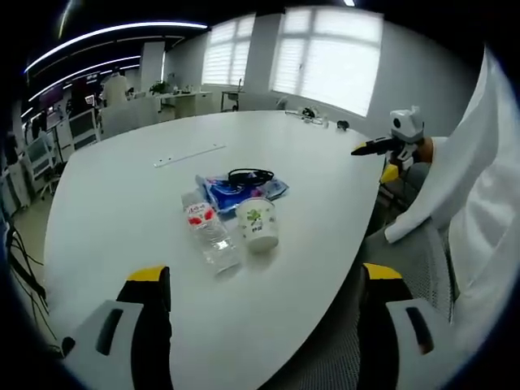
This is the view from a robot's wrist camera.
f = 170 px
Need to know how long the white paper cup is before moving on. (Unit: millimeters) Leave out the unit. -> 97
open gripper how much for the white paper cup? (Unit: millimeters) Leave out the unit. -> 66
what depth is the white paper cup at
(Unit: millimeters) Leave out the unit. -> 293
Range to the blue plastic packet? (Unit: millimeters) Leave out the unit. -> 366
